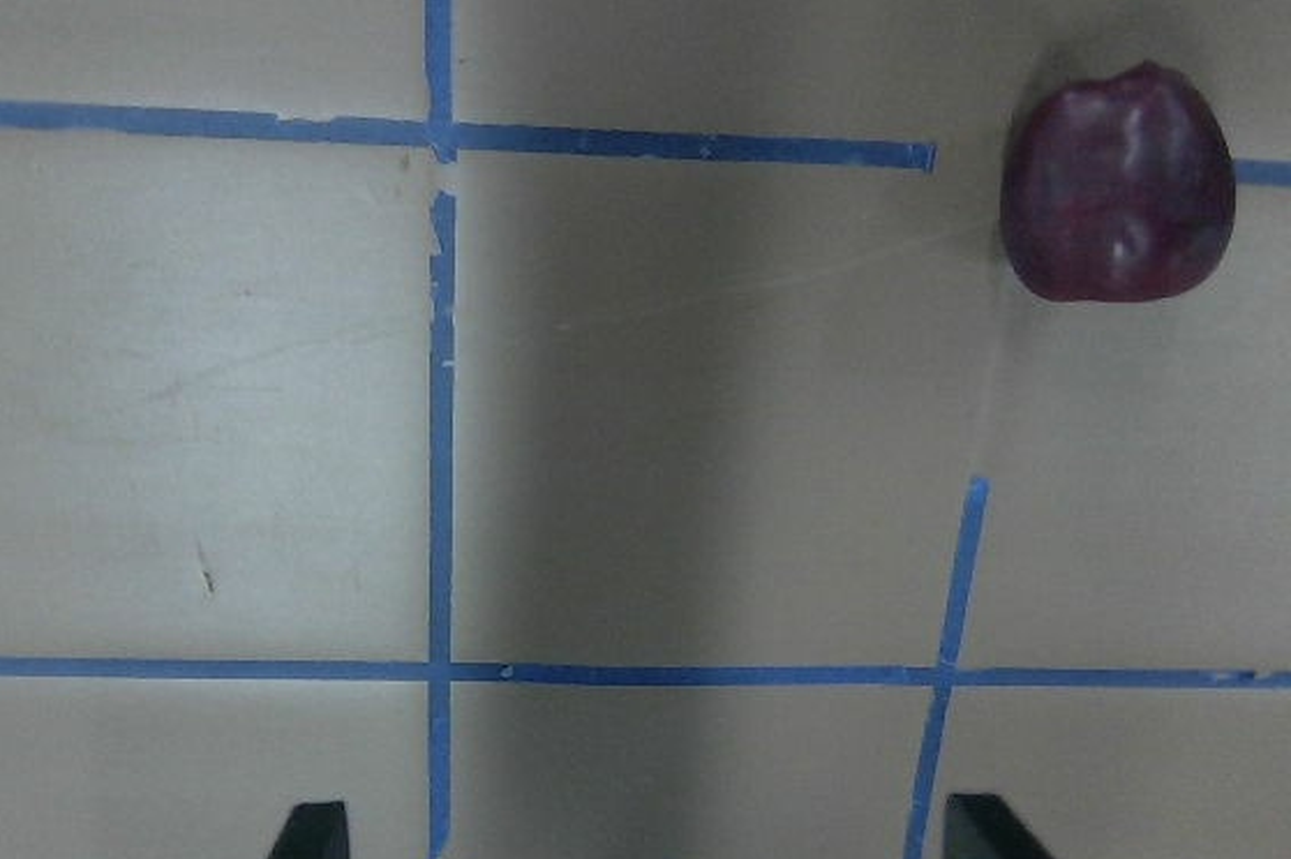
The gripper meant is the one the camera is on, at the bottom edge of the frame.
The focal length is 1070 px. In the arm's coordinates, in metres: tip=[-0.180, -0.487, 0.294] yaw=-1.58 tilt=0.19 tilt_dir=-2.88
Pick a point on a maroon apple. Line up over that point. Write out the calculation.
Maroon apple: at (1118, 169)
Going straight down, the gripper lands at: (553, 373)
Offset right in the picture ≈ 0.205 m
Offset up in the picture ≈ 0.080 m
Picture right, in the arm's axes = (cos(yaw), sin(yaw)) = (cos(-1.58), sin(-1.58)) = (-0.009, -1.000)
Picture up, in the arm's axes = (-sin(yaw), cos(yaw)) = (1.000, -0.009)
Move = offset right × picture right + offset up × picture up = 0.205 × (-0.009, -1.000) + 0.080 × (1.000, -0.009) = (0.078, -0.206) m
Goal = tip + move = (-0.180, -0.487) + (0.078, -0.206) = (-0.102, -0.693) m
Length of the move = √(0.078² + (-0.206)²) = 0.220 m
Already lined up (within 0.02 m)? 0.220 ≥ 0.02, so no
